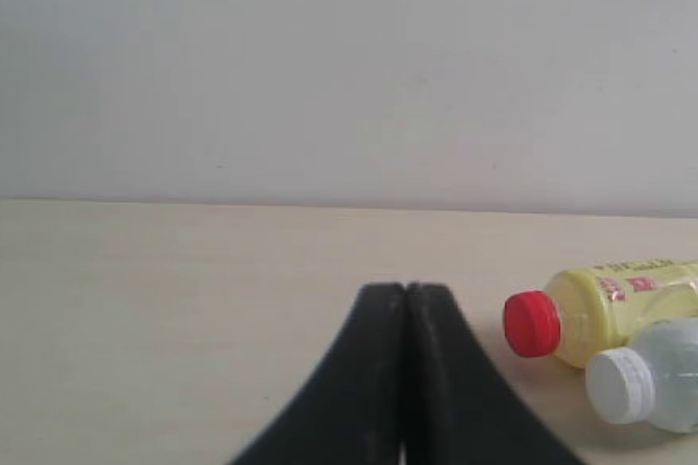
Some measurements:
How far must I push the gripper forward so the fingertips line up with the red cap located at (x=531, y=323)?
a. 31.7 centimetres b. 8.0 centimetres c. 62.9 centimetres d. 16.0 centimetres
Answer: a
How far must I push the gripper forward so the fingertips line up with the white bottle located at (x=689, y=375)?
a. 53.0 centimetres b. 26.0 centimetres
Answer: b
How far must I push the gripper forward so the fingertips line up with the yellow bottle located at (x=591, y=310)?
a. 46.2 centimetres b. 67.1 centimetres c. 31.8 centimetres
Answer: c
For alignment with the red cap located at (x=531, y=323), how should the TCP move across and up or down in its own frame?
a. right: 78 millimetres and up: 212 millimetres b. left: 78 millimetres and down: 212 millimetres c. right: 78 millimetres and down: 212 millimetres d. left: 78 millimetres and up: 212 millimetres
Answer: c
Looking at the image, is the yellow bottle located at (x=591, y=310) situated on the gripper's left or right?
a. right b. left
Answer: a
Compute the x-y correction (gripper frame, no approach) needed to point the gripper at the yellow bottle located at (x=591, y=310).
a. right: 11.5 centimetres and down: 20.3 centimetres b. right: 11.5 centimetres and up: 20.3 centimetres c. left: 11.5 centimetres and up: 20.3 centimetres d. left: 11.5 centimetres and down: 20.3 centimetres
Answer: a
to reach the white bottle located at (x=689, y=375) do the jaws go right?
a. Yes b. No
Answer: a
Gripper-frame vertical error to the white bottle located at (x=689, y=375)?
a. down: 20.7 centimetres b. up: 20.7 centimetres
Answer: a
